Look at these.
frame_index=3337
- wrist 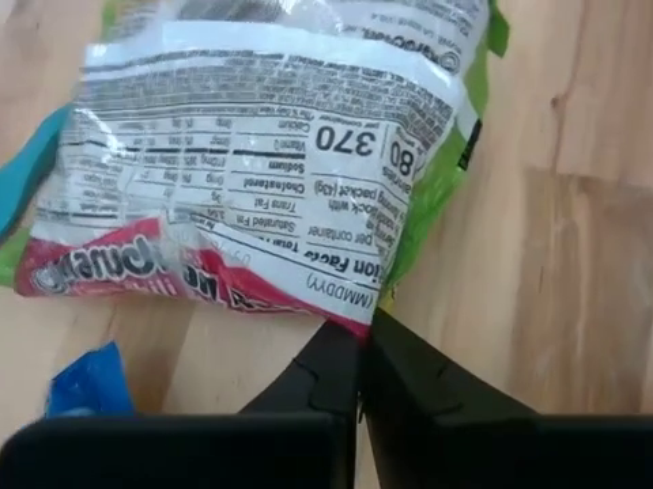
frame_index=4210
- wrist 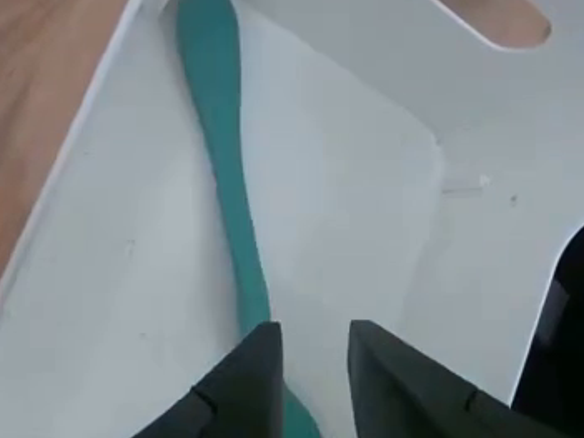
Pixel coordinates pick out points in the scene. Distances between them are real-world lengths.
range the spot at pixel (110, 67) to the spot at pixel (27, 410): 0.10 metres
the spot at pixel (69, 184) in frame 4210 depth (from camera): 0.15 metres
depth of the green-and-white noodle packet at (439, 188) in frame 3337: 0.11 metres
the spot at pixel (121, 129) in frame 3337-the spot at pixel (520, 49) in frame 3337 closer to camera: the spot at pixel (121, 129) in frame 3337
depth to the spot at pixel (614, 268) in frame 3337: 0.13 metres
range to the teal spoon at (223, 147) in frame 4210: 0.17 metres
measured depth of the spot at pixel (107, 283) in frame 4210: 0.16 metres
